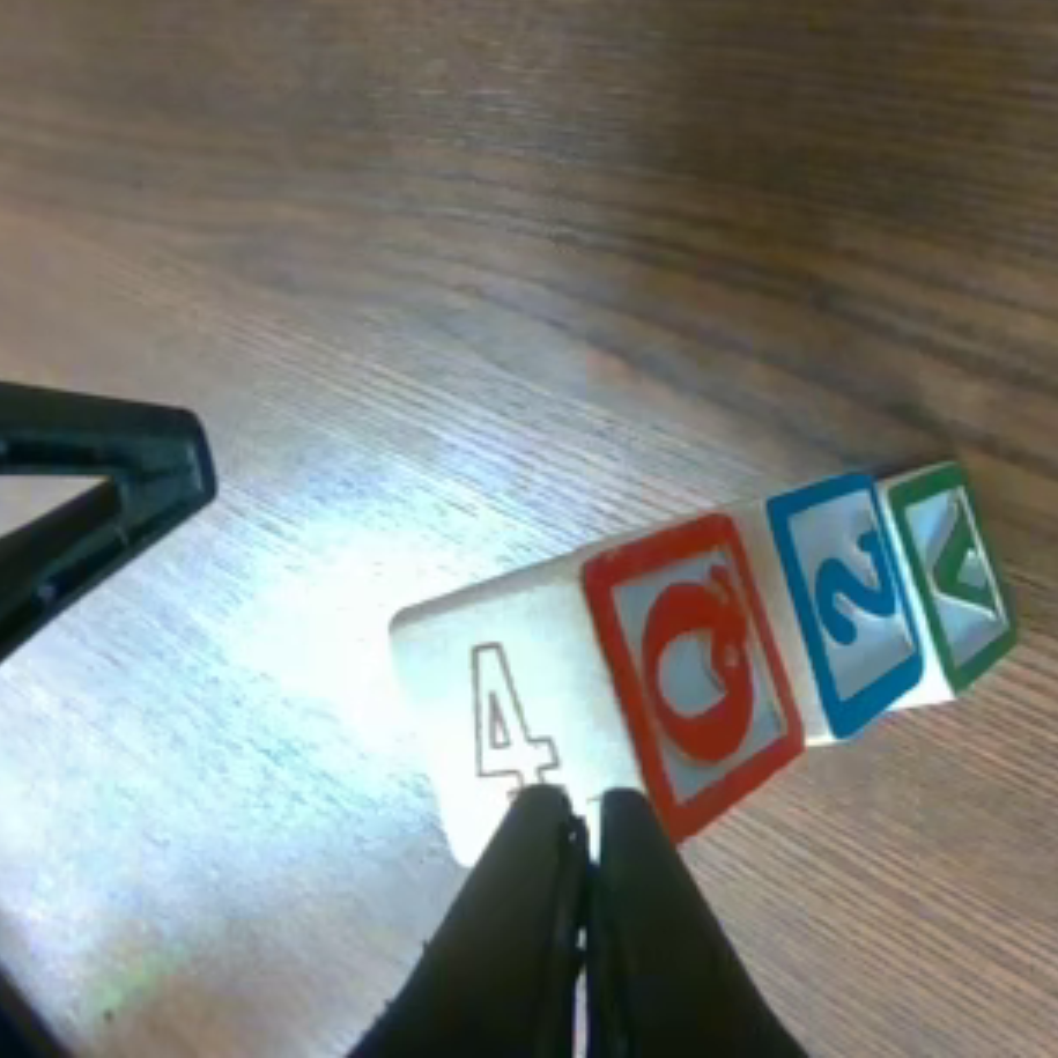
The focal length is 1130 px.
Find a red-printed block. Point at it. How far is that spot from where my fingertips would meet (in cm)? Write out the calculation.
Where the fingertips would meet: at (573, 842), depth ≈ 9.5 cm
Red-printed block: at (674, 605), depth ≈ 11.6 cm
Ahead = object depth - fingertip depth = 11.6 - 9.5 = 2.1 cm
Right of the fingertips ≈ 1.0 cm
Down from the fingertips ≈ -1.7 cm
Distance = √(ahead² + right² + down²) = √(2.1² + 1.0² + (-1.7)²) = 2.9 cm
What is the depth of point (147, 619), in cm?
33.2
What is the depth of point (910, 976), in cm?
19.1
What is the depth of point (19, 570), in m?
0.178
